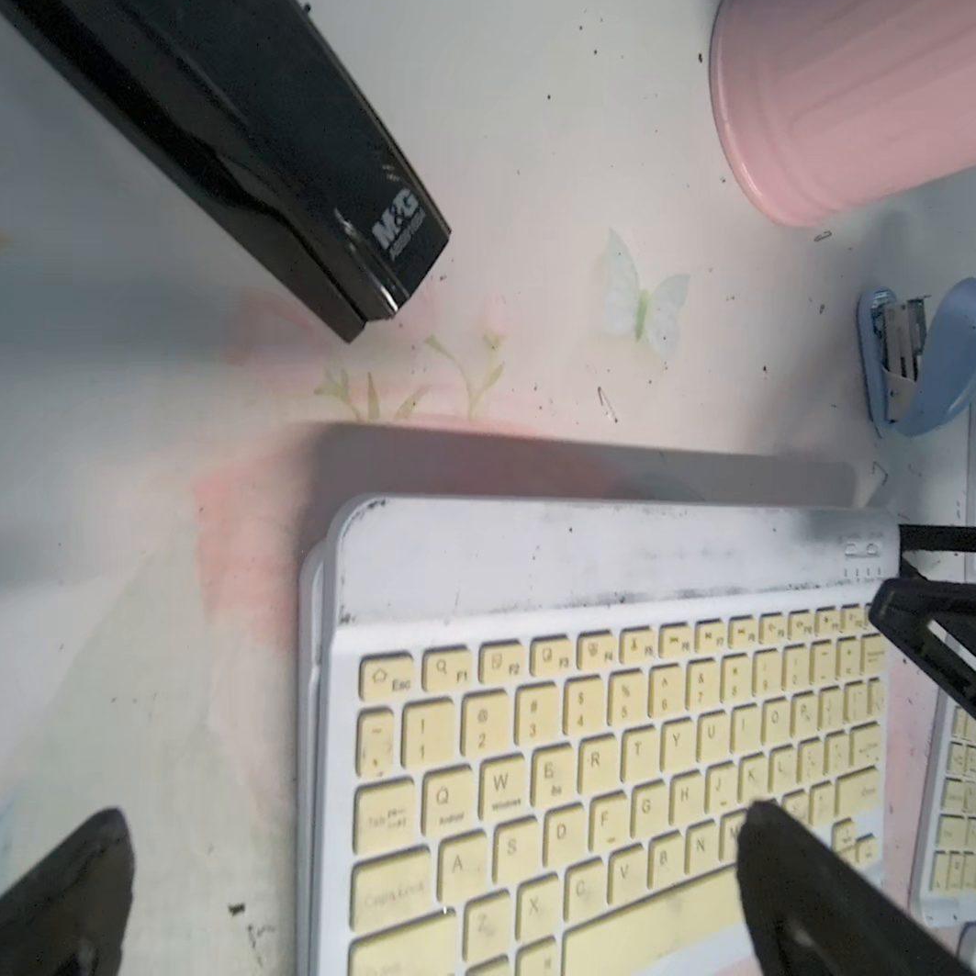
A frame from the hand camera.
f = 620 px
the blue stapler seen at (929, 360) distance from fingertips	27 cm
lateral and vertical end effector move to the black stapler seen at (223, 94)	left by 4 cm and up by 9 cm
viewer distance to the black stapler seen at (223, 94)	11 cm
